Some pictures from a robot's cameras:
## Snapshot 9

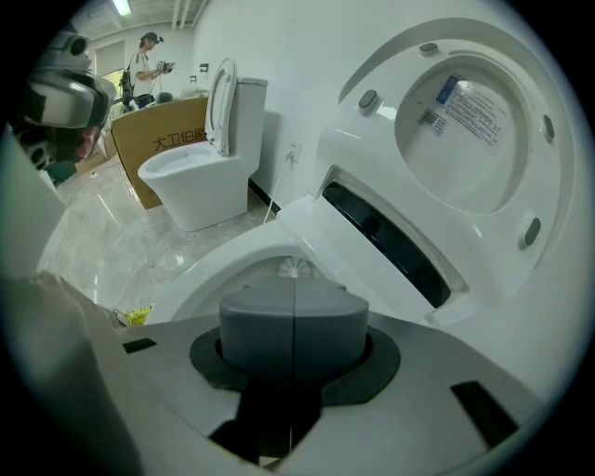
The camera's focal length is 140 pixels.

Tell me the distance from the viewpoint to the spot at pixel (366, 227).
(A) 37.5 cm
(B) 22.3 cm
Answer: B
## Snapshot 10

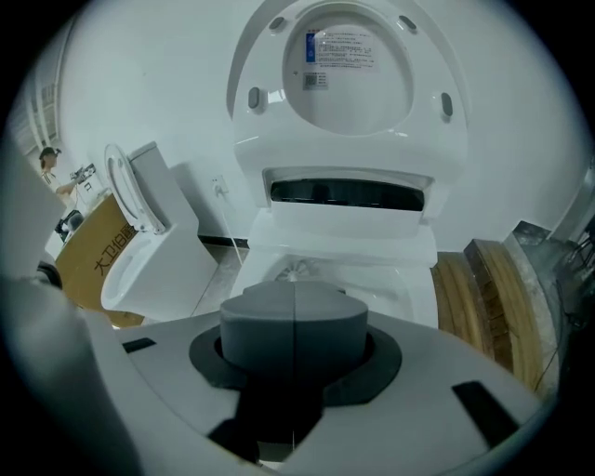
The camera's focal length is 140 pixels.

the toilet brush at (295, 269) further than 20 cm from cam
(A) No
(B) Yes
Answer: B
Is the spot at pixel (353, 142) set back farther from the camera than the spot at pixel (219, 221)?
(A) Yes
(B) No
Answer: B
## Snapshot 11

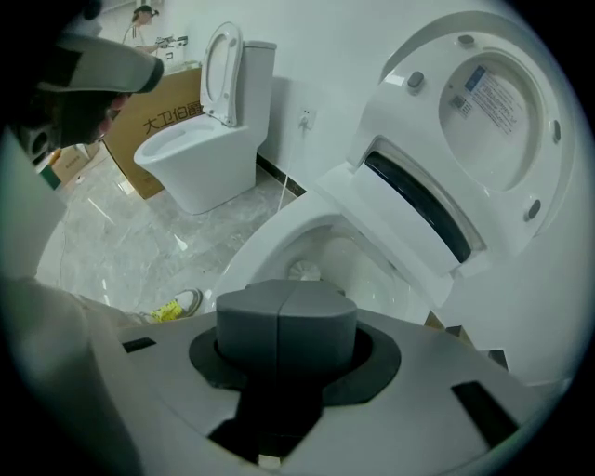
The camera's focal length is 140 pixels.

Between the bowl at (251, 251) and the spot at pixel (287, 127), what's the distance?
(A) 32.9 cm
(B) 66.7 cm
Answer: B
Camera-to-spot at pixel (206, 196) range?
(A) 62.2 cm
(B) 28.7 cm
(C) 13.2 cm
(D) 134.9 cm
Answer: A
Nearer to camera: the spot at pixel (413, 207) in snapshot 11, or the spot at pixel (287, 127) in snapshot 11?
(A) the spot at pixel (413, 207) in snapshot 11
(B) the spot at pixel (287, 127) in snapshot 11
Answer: A
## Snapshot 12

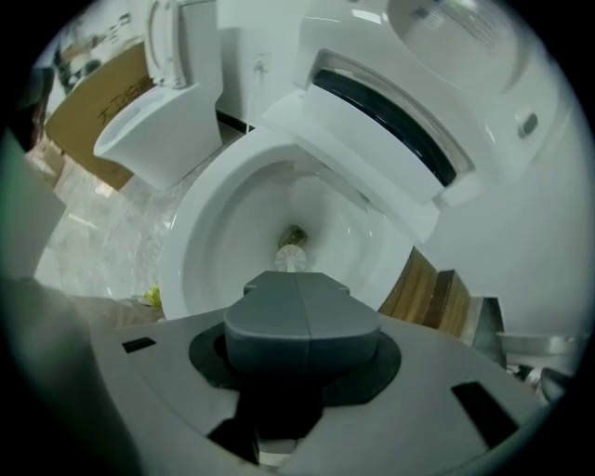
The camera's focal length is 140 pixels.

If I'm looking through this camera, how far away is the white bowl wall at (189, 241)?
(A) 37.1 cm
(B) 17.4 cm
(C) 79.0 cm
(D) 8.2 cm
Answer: B
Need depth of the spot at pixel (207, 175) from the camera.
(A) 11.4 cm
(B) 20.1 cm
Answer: B
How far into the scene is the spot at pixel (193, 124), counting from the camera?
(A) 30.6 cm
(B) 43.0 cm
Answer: B
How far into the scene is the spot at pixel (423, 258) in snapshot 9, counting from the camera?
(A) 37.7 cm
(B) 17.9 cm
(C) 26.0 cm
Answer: B
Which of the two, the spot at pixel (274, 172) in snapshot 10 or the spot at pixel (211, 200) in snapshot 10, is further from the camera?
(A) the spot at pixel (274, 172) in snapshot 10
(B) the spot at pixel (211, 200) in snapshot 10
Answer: B
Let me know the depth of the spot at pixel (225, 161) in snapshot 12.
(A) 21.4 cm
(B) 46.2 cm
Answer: A
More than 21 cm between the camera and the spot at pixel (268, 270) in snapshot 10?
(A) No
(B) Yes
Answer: B
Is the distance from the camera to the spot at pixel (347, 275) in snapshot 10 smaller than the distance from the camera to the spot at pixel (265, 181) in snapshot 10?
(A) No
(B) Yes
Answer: A
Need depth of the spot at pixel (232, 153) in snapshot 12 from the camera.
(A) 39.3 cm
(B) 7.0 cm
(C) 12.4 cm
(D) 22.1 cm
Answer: D
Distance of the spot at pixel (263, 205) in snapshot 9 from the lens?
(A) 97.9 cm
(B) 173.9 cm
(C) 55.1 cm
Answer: A
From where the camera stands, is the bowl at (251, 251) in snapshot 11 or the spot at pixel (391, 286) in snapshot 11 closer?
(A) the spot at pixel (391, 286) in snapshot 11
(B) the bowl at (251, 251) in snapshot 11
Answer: B
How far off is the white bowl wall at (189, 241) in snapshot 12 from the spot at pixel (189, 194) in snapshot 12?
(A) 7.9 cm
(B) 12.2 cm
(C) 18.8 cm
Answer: A
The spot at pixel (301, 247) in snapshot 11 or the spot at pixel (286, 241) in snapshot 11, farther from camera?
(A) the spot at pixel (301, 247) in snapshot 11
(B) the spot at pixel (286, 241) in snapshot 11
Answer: A
